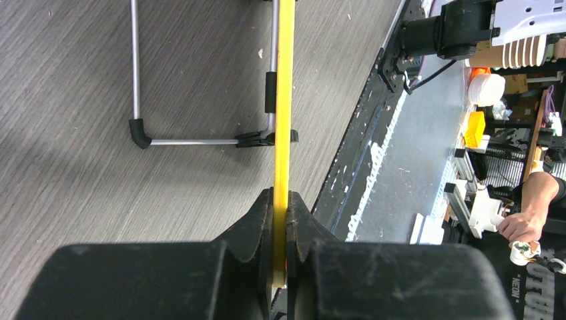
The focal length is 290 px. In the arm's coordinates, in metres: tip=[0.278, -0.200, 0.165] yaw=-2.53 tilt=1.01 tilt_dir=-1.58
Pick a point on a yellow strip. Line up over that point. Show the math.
Yellow strip: at (288, 18)
Going straight down, the gripper lands at: (165, 167)
Offset right in the image ≈ -0.020 m, after correcting for the viewing angle (in raw pixels, the point is right of the landing spot)
Offset up in the image ≈ 0.076 m
Image right, in the arm's axes = (cos(yaw), sin(yaw)) = (cos(-2.53), sin(-2.53)) = (-0.819, -0.574)
Image up, in the arm's axes = (-sin(yaw), cos(yaw)) = (0.574, -0.819)
Move = offset right × image right + offset up × image up = -0.020 × (-0.819, -0.574) + 0.076 × (0.574, -0.819) = (0.060, -0.051) m
Target = tip + move = (0.278, -0.200) + (0.060, -0.051) = (0.338, -0.251) m
Length of the move = √(0.060² + (-0.051)²) = 0.079 m
Lined up already (within 0.02 m)? 0.079 ≥ 0.02, so no
